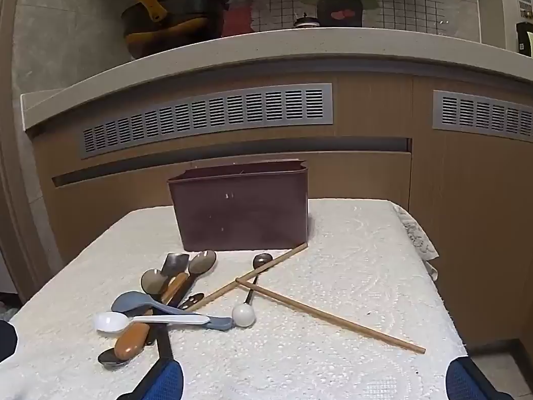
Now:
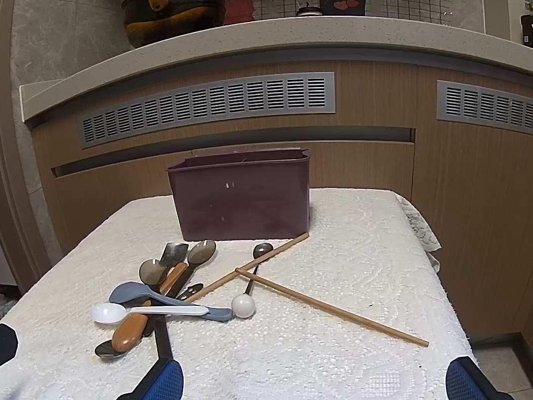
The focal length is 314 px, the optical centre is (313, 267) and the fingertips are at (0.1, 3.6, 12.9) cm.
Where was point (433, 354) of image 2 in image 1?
[429, 360]
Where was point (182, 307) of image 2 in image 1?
[184, 316]
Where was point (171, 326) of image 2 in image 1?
[172, 335]
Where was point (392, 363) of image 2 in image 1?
[389, 369]
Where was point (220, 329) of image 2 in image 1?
[221, 337]
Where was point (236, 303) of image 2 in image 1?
[236, 312]
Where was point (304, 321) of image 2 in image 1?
[303, 329]
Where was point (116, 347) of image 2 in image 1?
[119, 355]
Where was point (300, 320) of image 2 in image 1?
[299, 329]
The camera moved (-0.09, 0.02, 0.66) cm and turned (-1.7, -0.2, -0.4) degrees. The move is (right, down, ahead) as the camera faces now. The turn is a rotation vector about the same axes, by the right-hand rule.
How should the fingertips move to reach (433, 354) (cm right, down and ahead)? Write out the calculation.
Match in image 1: (429, 360)
Lens distortion: too large to triangulate
Estimated depth ≈ 22.7 cm
Right of the camera ≈ 9.4 cm
Down from the camera ≈ 6.9 cm
From the fingertips = (right, down, depth) - fingertips = (9.4, 6.9, 22.7) - (0.1, 3.6, 12.9) = (9.3, 3.3, 9.8) cm
If I closed now, would that point be between the fingertips? no
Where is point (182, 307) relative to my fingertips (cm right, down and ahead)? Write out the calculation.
Match in image 1: (184, 316)
Lens distortion: small
Corrected for the turn = (184, 316) rotated by (1.7, 0.2, 0.4) degrees = (186, 306)
Shift in x = 186 - 182 = 4 px, too small to triangulate
Estimated depth ≈ 26.9 cm
Right of the camera ≈ -12.0 cm
Down from the camera ≈ 3.7 cm
From the fingertips = (right, down, depth) - fingertips = (-12.0, 3.7, 26.9) - (0.1, 3.6, 12.9) = (-12.1, 0.1, 14.0) cm
If I closed now, would that point be between the fingertips? no
